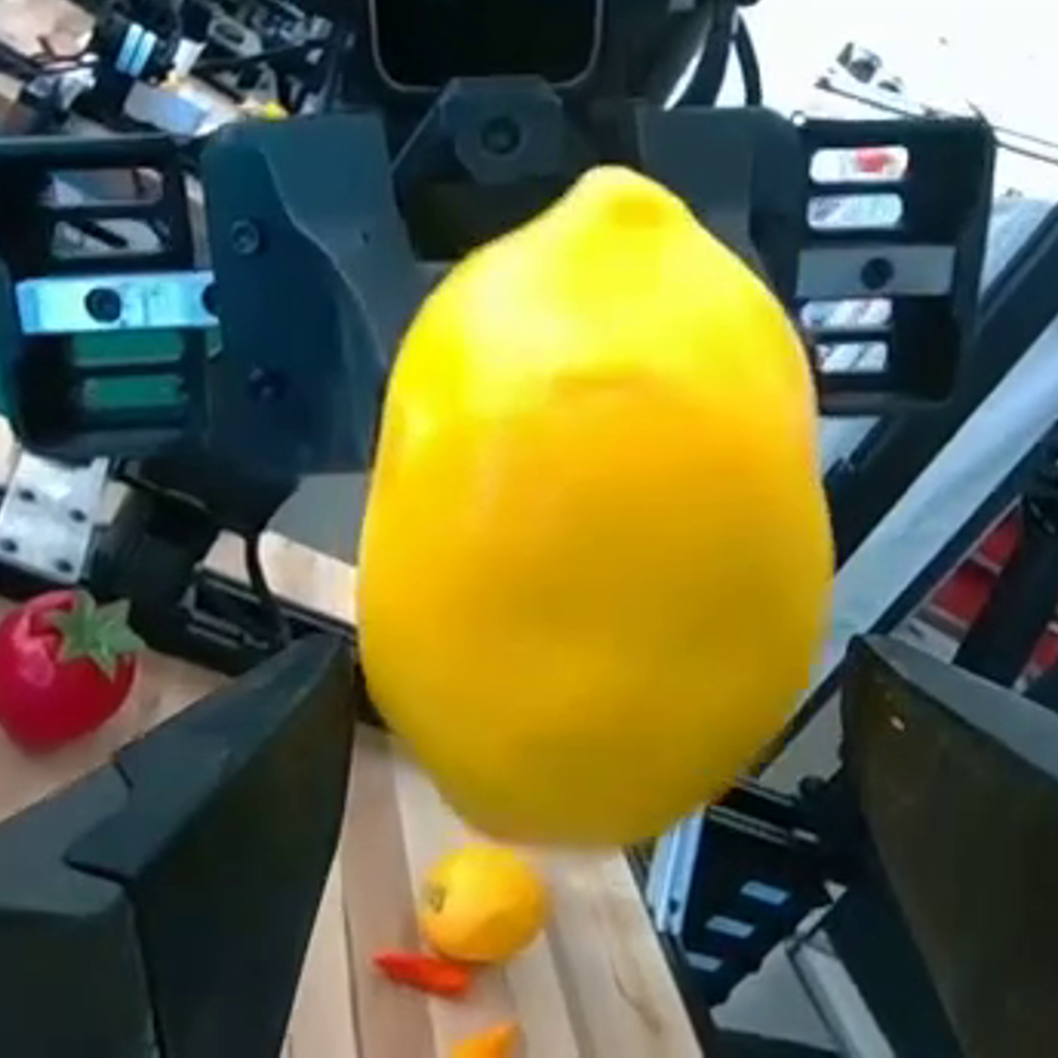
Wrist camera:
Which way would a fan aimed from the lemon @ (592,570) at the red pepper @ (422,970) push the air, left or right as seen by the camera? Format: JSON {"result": "left"}
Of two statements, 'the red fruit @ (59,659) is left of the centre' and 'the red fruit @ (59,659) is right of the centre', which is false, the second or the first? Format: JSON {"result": "the second"}
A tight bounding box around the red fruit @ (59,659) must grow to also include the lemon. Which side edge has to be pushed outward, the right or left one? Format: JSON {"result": "right"}
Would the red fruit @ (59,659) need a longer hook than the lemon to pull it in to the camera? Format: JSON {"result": "yes"}
